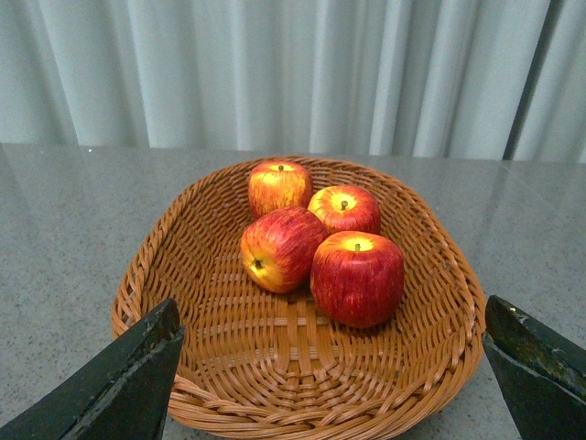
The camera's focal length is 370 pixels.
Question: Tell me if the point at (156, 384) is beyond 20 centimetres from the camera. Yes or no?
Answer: no

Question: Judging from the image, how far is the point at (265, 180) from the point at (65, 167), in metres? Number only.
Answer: 0.427

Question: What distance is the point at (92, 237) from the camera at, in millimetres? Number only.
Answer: 411

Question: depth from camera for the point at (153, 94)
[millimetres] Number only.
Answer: 638

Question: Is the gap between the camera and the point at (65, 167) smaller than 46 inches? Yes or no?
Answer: yes

